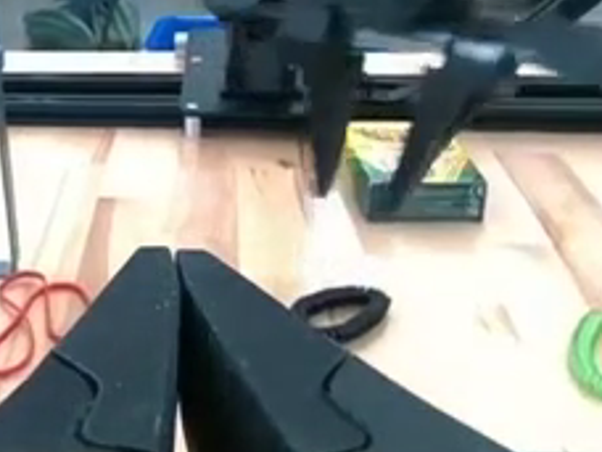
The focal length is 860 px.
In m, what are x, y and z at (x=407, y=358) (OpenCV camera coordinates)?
(0.048, 0.063, 0.447)

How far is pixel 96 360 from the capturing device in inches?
2.87

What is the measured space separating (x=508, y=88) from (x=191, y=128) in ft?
1.085

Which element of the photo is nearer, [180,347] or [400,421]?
[400,421]

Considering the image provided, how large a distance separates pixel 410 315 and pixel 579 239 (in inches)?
5.60

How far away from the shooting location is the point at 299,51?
0.392 m

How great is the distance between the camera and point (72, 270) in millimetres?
487

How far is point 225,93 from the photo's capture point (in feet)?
2.248

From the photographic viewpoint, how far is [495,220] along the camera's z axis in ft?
1.889

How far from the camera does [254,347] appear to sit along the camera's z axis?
3.10 inches

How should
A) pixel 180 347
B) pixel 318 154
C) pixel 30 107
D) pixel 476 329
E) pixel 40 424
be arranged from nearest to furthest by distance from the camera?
pixel 40 424 → pixel 180 347 → pixel 318 154 → pixel 476 329 → pixel 30 107

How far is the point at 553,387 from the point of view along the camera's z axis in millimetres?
439

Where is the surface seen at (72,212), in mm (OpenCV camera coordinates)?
(-149, -8, 545)

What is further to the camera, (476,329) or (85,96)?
(85,96)

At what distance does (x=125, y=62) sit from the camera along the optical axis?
75.4cm

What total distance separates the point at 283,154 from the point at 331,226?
0.103m

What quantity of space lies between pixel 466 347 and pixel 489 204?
159 millimetres

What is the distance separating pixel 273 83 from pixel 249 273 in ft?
0.724

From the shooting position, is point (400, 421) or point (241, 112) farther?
point (241, 112)

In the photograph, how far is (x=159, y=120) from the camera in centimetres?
67.2

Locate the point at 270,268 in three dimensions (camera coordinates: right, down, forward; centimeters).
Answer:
(-2.0, 2.4, 50.5)

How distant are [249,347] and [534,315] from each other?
16.91 inches

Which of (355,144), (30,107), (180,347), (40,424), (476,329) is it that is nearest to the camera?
(40,424)
